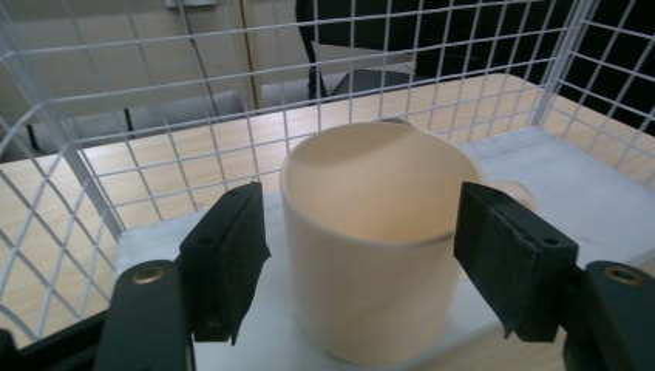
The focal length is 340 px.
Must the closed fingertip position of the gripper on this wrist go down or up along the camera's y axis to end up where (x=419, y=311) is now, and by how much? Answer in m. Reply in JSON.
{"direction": "down", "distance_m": 0.043}

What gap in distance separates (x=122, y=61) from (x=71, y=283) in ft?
5.67

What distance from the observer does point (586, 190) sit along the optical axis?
26.8cm

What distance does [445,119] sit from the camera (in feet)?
1.29

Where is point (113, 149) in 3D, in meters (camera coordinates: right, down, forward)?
(-0.222, -0.038, 0.345)

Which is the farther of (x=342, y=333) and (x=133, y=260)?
(x=133, y=260)

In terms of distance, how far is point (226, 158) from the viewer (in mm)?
333

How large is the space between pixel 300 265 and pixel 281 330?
6.4 centimetres

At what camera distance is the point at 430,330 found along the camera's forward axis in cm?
15.1

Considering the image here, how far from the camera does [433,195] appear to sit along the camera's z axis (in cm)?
16.6

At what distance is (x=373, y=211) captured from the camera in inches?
7.25

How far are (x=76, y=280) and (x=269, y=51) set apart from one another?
4.890 ft

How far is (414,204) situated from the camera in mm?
175

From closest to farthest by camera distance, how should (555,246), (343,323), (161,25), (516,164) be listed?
(555,246) < (343,323) < (516,164) < (161,25)

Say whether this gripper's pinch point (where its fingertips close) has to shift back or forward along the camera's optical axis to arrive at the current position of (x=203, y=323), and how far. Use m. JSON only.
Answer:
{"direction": "back", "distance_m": 0.042}

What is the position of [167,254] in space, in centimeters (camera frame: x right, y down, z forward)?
(-10.6, 4.5, 22.1)

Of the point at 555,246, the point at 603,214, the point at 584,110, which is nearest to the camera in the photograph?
the point at 555,246

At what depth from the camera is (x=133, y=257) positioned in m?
0.22

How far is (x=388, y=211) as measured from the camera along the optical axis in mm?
183

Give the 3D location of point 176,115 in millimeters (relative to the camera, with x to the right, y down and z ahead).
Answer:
(-719, -337, 1592)

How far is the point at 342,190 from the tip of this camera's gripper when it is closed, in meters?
0.06

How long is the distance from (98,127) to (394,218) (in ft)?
6.07

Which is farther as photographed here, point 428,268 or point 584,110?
point 584,110

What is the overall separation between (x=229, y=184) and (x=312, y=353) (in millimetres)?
174

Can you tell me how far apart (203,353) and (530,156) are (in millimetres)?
307

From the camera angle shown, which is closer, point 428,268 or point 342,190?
point 428,268

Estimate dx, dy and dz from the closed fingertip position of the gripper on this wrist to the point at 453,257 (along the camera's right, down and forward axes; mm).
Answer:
(33, 17, 1)
